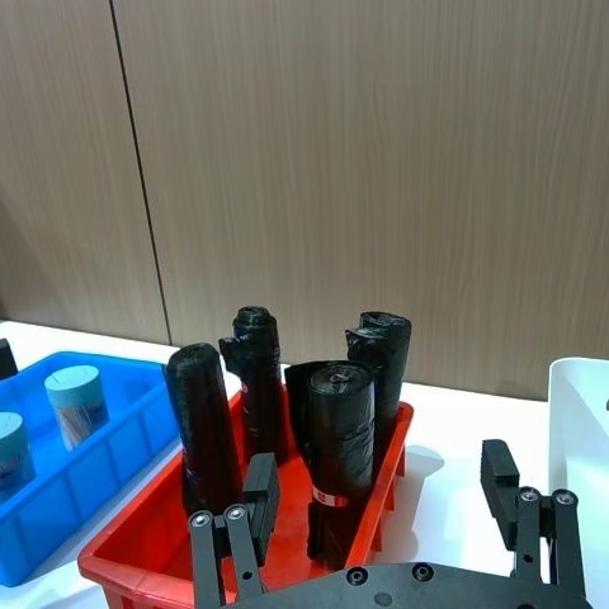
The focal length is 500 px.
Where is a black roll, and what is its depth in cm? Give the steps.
Pixel: (211, 475)
Edge pixels: (180, 432), (230, 425)
Apparent size = sqrt((230 - 180)^2 + (432 - 425)^2) = 50 px
Physical size ≈ 3.7 cm
Distance = focal length * physical size / apparent size = 500 * 3.7 / 50 = 37.0 cm
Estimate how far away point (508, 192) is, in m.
0.538
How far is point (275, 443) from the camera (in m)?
0.490
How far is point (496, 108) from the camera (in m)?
0.512
